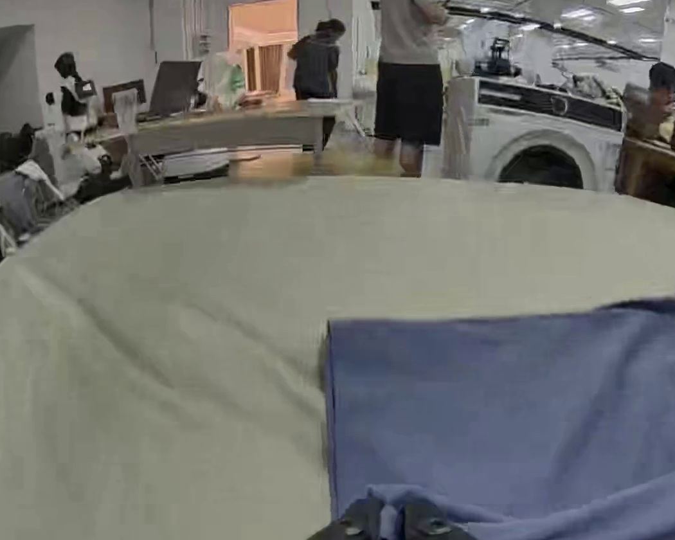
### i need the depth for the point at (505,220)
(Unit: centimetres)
Looks like 62 cm.

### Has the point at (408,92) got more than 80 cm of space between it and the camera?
Yes.

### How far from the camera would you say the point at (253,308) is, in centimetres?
Its depth is about 37 cm.

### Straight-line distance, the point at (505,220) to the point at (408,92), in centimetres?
It's about 140 cm.

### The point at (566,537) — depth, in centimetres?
Its depth is about 12 cm.

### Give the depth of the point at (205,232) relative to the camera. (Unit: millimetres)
It's roughly 590 mm from the lens.

